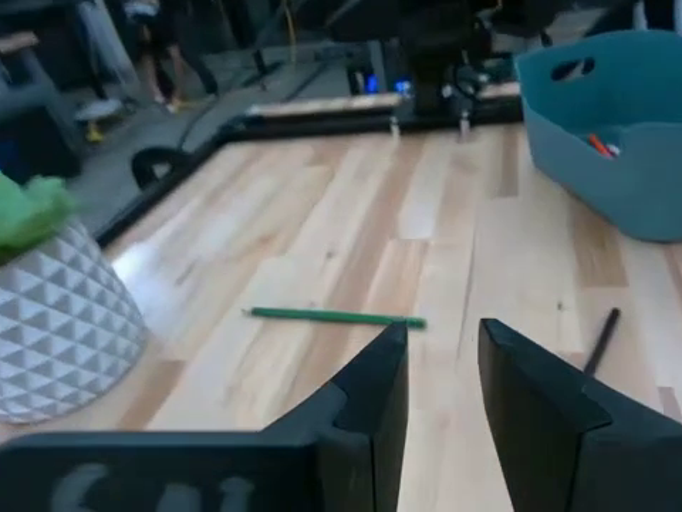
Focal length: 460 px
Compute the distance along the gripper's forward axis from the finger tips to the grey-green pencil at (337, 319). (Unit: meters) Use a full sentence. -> The remaining forward travel before the fingers are even with the grey-green pencil at (337, 319) is 0.266 meters.
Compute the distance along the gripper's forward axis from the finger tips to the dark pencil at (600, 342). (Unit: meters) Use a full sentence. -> The remaining forward travel before the fingers are even with the dark pencil at (600, 342) is 0.204 meters.
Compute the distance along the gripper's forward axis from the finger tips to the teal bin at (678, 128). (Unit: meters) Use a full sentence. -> The remaining forward travel before the fingers are even with the teal bin is 0.251 meters.
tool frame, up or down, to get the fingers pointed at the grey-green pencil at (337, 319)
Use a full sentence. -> To aim directly at the grey-green pencil at (337, 319), the end effector must shift, in its own frame, down.
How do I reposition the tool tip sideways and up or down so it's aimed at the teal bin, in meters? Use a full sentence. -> The alignment correction needed for the teal bin in the gripper frame is 0.194 meters to the right and 0.032 meters up.
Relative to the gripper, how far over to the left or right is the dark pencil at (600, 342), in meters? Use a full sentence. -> To line the gripper up with the dark pencil at (600, 342), it needs to move 0.140 meters to the right.
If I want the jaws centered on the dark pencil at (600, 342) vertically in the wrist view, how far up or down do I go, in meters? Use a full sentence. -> In the eye-in-hand camera, the up/down gap between the gripper's aim and the dark pencil at (600, 342) is 0.119 meters down.
